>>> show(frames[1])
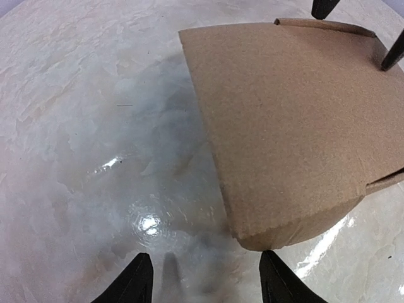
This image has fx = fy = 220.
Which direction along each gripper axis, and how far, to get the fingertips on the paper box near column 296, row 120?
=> right: 37 mm, then up: 61 mm, then forward: 18 mm
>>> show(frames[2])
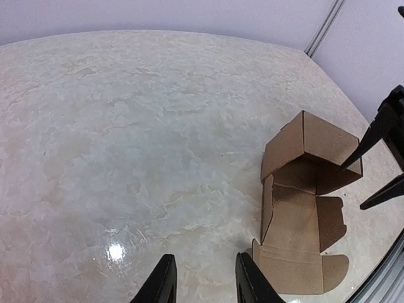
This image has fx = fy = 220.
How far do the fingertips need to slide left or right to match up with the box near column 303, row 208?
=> right: 154 mm
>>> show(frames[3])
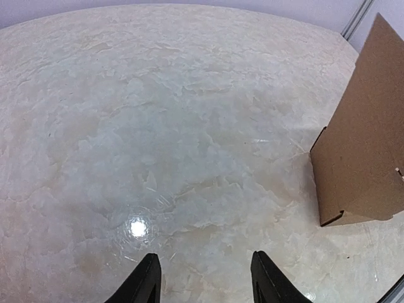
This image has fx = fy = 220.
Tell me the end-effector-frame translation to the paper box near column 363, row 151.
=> right: 150 mm, then up: 12 mm, then forward: 91 mm
